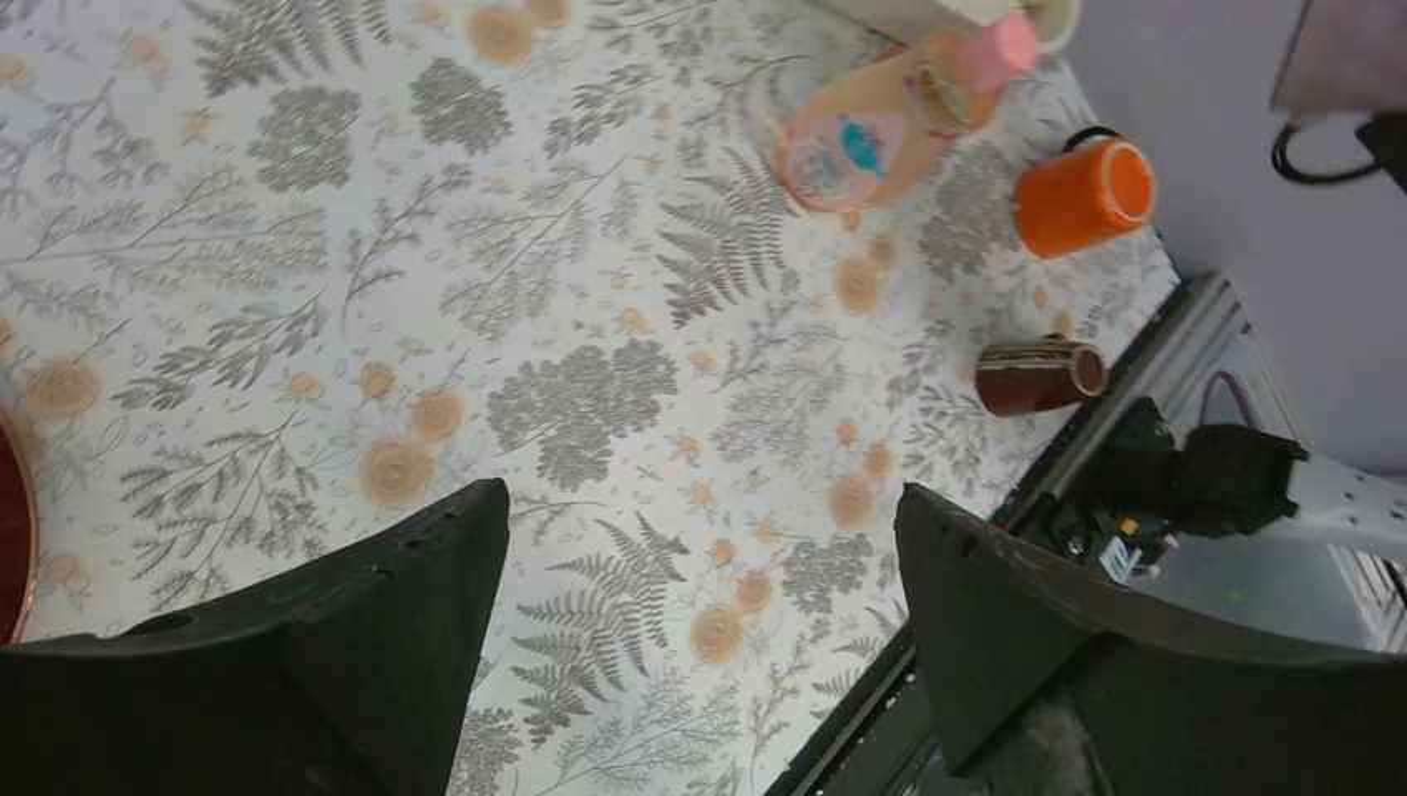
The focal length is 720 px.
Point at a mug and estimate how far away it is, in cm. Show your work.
Pixel: (1042, 373)
Edges: (976, 385), (1103, 362)
Span in the image = √((1103 - 976)² + (385 - 362)²) = 129 px
Actual span ≈ 10.0 cm
Depth = focal length · actual span / span in the image = 720 · 10.0 / 129 = 55.8 cm
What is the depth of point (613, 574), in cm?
46.9
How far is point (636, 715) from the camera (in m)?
0.469
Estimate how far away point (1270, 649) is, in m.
0.066
